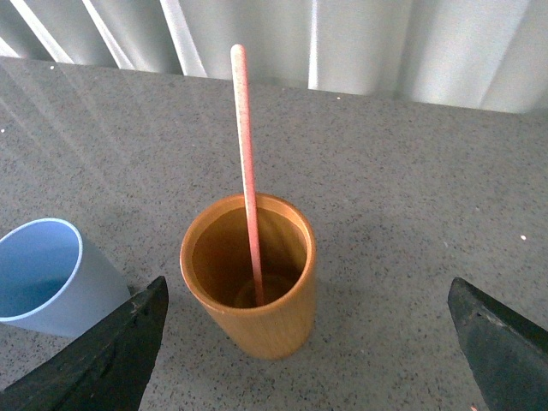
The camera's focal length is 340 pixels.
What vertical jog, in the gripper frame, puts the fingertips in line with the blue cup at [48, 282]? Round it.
The gripper's vertical error to the blue cup at [48, 282], expressed in its own frame, is 0.13 m down.
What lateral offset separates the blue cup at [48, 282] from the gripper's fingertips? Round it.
It comes to 0.21 m to the left.
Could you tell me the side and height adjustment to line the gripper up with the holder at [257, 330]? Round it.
Needs 0.02 m to the left and 0.10 m down to point at the holder at [257, 330].
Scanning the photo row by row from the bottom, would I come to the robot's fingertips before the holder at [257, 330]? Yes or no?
No.
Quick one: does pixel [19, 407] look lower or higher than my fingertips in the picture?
Pixel [19, 407] is lower in the picture.
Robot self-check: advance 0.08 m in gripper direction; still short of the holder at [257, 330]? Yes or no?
no
